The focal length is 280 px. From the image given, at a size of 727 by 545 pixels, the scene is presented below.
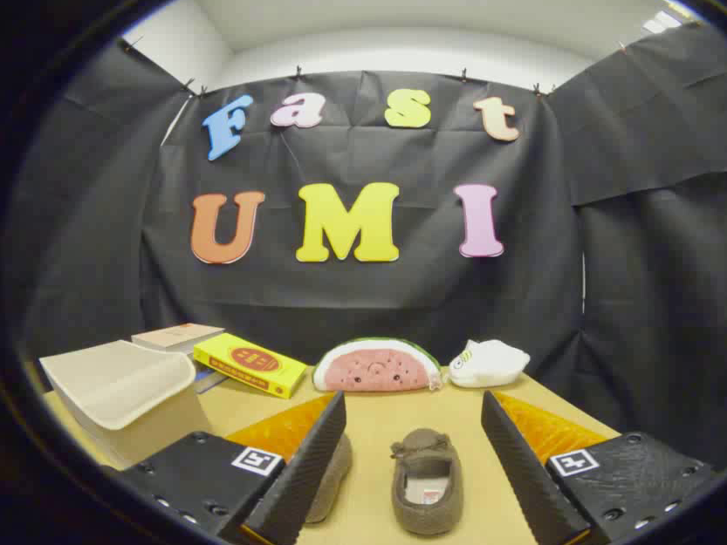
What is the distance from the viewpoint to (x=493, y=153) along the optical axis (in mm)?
919

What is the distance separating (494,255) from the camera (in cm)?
90.0

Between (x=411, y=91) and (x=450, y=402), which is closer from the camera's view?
(x=450, y=402)

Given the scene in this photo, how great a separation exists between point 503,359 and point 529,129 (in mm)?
1046

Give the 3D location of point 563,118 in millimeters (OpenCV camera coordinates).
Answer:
(807, -784, 796)

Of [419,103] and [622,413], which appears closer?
[622,413]

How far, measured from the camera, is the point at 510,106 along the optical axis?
90.0 centimetres

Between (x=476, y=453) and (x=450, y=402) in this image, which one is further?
(x=450, y=402)

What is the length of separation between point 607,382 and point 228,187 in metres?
1.670

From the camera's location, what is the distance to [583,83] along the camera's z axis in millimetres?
591

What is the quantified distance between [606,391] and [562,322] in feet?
1.204

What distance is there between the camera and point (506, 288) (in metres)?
0.898

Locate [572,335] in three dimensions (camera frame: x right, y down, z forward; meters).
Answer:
(0.761, 0.282, 0.814)

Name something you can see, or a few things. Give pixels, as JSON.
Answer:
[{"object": "storage box", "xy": [120, 385]}]

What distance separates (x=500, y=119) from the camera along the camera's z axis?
90.4cm

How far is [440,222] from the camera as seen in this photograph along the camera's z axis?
3.047 ft

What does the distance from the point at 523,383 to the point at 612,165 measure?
34.38 inches

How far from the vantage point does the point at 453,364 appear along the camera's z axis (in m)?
0.640
